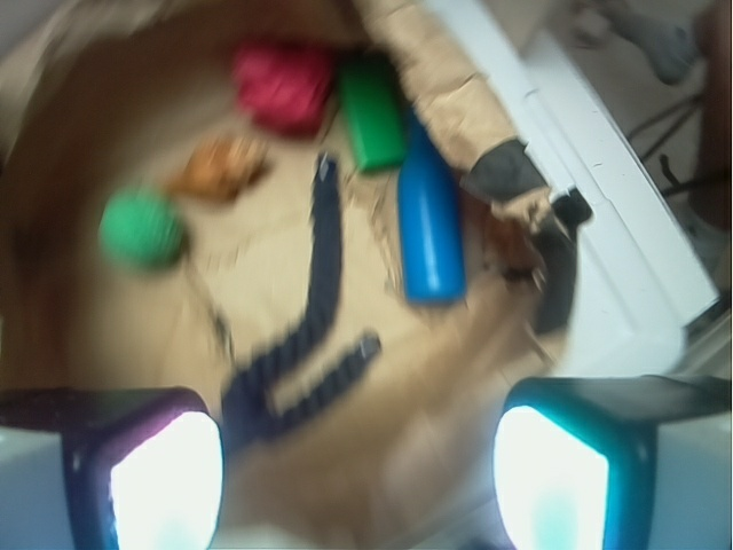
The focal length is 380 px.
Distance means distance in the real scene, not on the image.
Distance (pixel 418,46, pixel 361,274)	0.122 metres
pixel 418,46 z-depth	0.133 metres
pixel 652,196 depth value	0.230 metres
